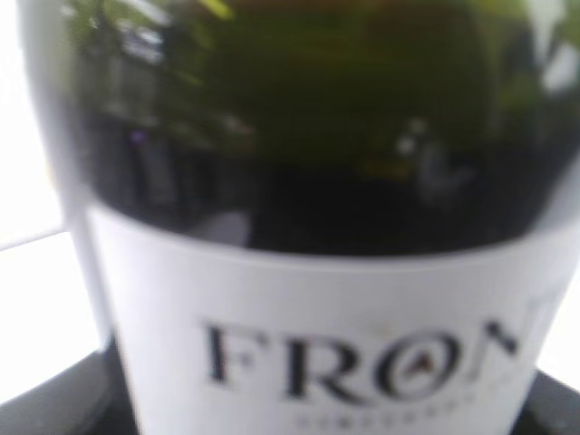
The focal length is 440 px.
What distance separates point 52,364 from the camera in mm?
271

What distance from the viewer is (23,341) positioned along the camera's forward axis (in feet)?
0.939

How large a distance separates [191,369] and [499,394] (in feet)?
0.144

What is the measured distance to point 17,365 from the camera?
0.883ft

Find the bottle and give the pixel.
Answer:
(317, 273)

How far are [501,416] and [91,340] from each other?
0.272 meters

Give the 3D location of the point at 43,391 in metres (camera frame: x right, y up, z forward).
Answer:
(-0.040, -0.031, 0.073)

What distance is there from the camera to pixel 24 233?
401 millimetres

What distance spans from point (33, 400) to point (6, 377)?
0.780 ft

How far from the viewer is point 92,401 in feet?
0.228

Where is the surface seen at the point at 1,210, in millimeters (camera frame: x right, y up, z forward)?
(-250, -7, 390)

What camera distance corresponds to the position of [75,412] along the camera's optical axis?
66 millimetres

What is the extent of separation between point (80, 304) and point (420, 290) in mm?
309

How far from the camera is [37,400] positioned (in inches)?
2.74

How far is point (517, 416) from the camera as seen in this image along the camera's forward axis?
0.069m
